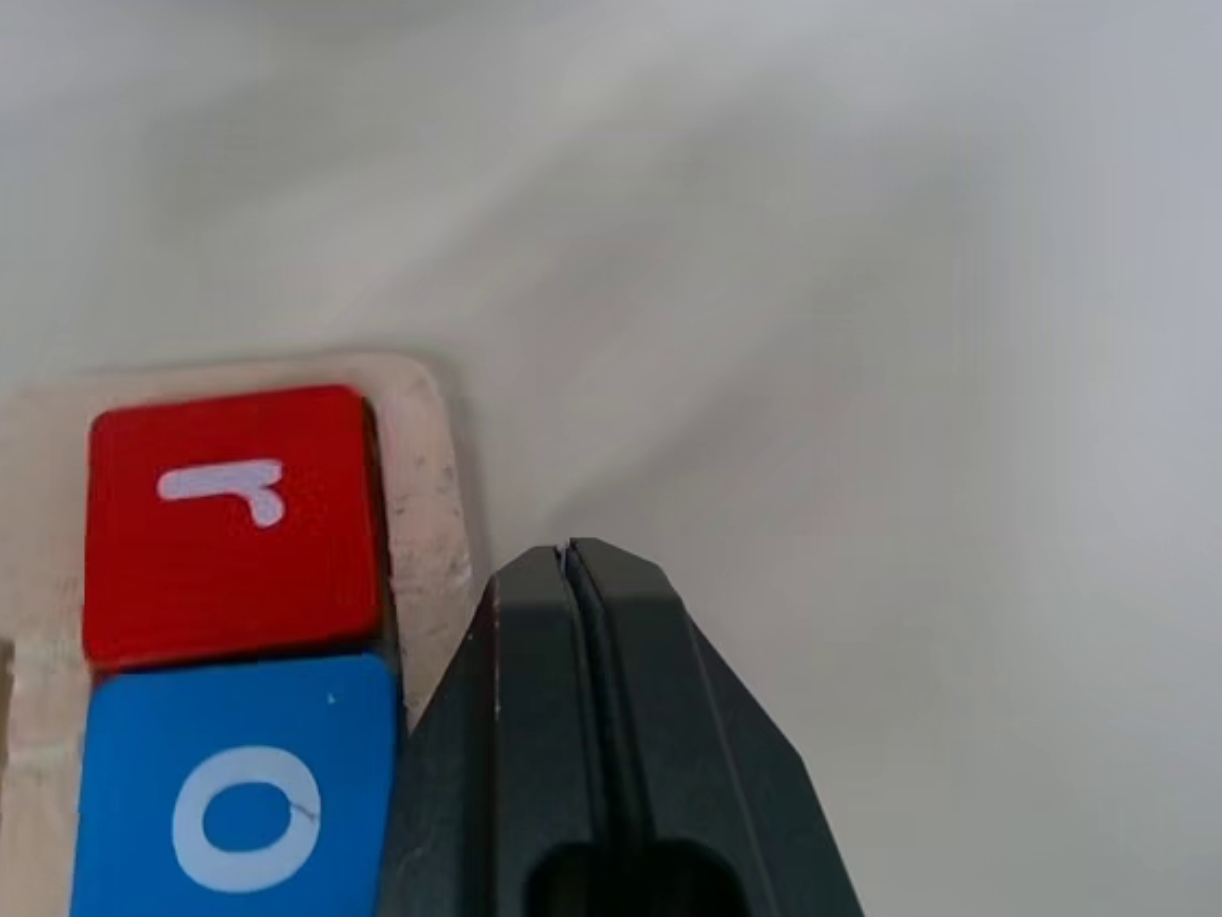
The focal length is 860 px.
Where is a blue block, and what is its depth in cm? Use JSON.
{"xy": [235, 798], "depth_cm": 8.7}
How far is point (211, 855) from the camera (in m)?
0.085
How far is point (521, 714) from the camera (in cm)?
6.4
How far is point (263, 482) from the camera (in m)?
0.102
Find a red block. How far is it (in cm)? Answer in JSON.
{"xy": [235, 521], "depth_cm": 10.0}
